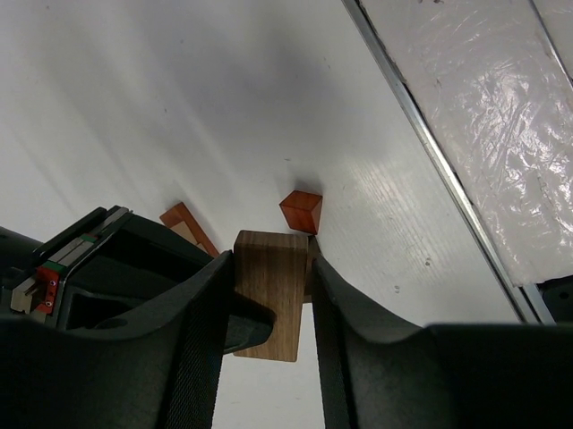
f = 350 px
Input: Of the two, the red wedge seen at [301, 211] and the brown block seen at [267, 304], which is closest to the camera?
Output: brown block
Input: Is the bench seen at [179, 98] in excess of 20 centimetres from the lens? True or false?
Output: True.
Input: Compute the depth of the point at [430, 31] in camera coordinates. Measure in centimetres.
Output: 25.0
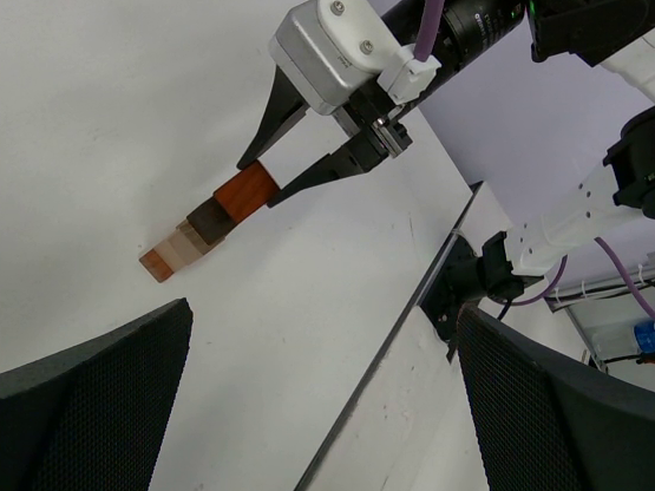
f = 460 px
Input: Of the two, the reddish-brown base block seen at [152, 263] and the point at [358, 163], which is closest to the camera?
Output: point at [358, 163]
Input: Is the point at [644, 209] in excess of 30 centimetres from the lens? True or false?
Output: True.
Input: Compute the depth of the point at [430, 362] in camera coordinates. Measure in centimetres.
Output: 65.4
